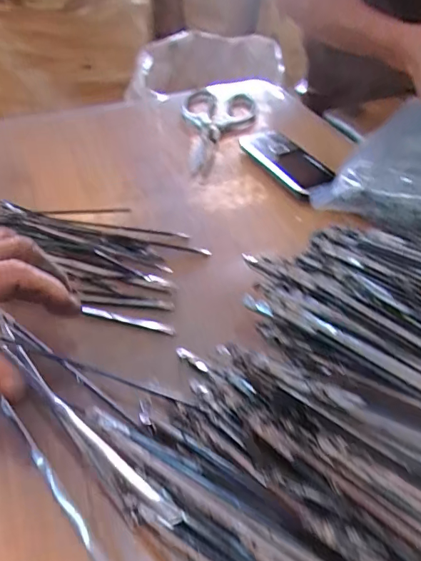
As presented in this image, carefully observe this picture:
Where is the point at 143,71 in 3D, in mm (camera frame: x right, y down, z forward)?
(-113, -354, 738)

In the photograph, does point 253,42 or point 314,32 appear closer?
point 314,32

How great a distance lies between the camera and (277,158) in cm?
48.2

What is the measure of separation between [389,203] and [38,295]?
289 mm

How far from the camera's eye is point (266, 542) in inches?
8.41

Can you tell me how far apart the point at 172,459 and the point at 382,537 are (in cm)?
10.9

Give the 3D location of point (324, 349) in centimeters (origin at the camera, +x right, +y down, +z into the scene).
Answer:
(6.2, 3.7, 23.7)

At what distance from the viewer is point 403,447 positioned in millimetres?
215

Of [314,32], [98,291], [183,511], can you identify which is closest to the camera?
[183,511]

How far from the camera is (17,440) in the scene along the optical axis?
257mm

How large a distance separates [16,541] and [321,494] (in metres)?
0.158

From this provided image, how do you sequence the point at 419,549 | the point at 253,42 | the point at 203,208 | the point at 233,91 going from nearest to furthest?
the point at 419,549
the point at 203,208
the point at 233,91
the point at 253,42

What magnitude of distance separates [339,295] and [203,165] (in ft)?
0.923

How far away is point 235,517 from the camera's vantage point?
220 millimetres

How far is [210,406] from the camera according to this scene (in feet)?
0.828

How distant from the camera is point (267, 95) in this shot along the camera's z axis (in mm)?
659

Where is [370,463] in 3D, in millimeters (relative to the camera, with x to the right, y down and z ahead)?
(78, 89, 213)

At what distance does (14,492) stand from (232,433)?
125 mm

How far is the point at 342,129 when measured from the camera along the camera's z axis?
57.0cm

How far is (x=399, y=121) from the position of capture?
1.524 feet

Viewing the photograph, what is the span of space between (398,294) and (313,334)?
0.056m

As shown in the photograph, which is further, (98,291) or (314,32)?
(314,32)

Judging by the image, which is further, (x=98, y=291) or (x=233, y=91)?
(x=233, y=91)
